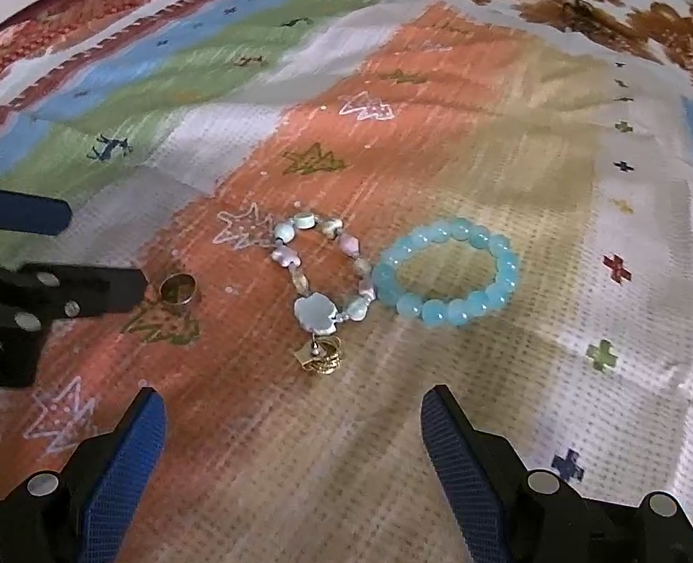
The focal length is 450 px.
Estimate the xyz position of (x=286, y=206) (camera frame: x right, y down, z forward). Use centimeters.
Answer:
(-3.2, -4.1, 24.1)

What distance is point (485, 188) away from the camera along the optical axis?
0.249 meters

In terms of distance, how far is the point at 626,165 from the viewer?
26.9cm

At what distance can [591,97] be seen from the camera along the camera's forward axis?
331 millimetres

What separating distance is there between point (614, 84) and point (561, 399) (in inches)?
14.12

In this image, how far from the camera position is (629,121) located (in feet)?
1.015

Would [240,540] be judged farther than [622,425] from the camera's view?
No

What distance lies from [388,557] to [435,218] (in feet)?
0.545

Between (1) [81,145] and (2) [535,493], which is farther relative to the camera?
(1) [81,145]

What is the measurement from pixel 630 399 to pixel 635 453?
0.083 feet

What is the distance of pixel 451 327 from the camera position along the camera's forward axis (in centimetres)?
19.2

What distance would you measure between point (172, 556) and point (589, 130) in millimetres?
373

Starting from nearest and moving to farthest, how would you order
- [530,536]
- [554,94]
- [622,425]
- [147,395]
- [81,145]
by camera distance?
1. [530,536]
2. [147,395]
3. [622,425]
4. [81,145]
5. [554,94]

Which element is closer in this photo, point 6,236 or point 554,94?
point 6,236

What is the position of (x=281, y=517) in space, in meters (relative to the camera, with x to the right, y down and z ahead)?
(-0.022, 0.085, 0.142)

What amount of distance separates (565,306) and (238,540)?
0.572ft

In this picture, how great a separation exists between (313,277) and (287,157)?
97 millimetres

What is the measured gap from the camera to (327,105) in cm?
30.5

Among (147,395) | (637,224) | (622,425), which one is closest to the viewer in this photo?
(147,395)

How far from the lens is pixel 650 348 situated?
178mm

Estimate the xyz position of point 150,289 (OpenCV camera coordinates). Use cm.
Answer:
(-9.6, 0.4, 20.4)

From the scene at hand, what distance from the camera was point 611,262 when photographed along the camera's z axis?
0.695 feet

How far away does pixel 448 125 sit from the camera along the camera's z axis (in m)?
0.291
